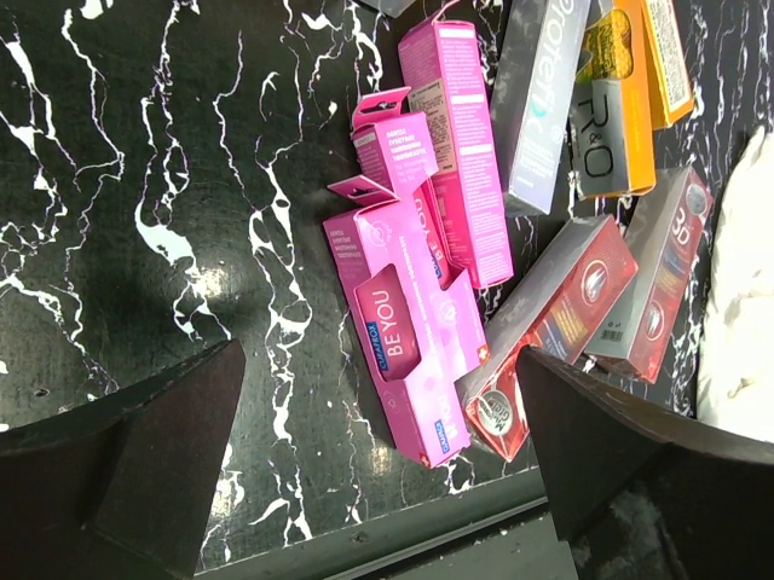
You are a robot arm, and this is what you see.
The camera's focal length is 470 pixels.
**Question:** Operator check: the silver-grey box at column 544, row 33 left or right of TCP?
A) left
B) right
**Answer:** B) right

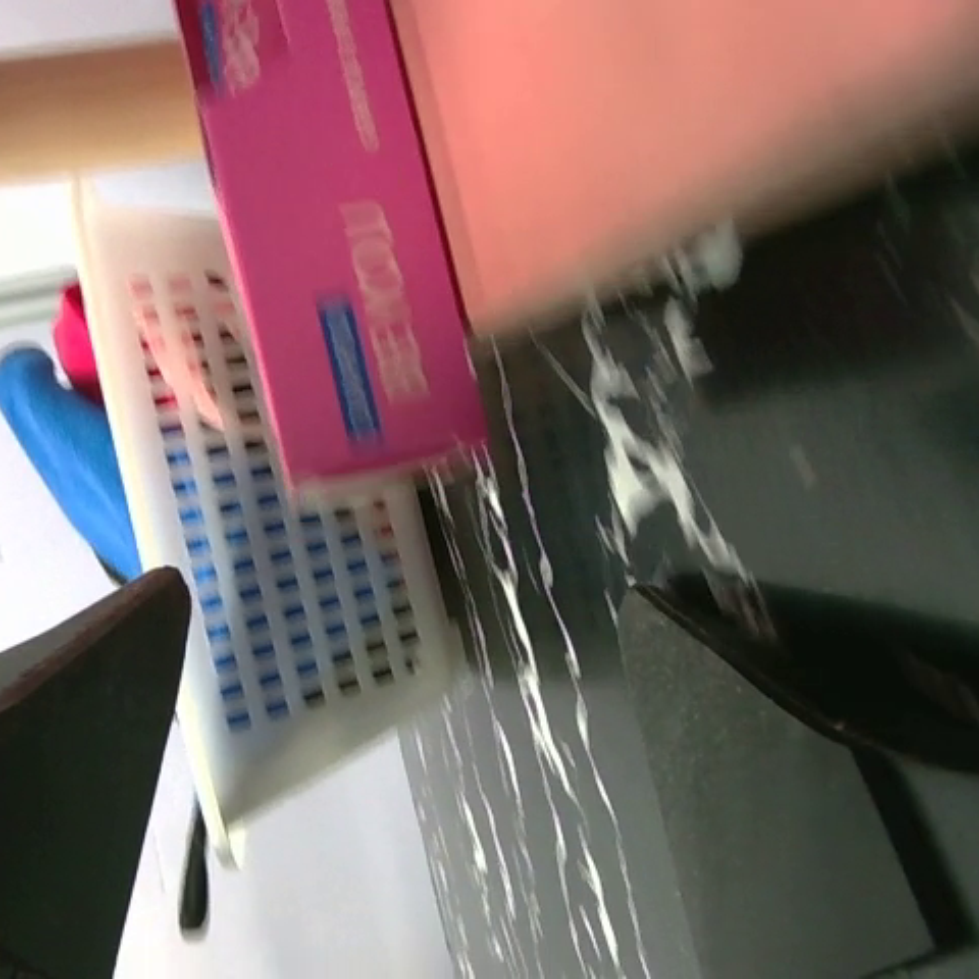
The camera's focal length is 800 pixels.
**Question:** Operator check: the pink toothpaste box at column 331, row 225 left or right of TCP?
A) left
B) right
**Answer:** A) left

